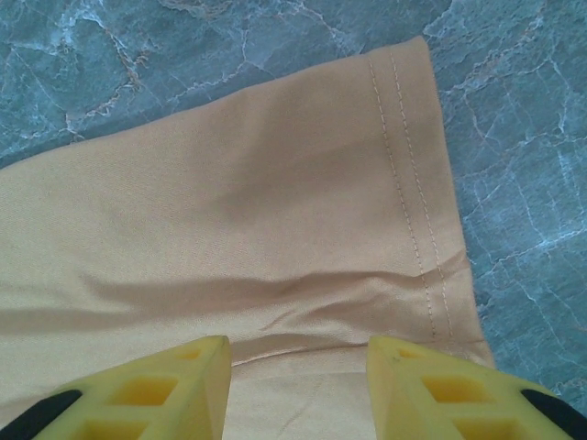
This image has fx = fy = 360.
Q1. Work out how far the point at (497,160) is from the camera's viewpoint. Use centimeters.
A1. 12.7

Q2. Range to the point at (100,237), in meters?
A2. 0.140

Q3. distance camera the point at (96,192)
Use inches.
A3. 5.3

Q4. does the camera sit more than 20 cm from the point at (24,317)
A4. no

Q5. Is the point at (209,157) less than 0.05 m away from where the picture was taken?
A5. no

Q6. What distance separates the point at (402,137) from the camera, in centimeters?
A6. 12.5

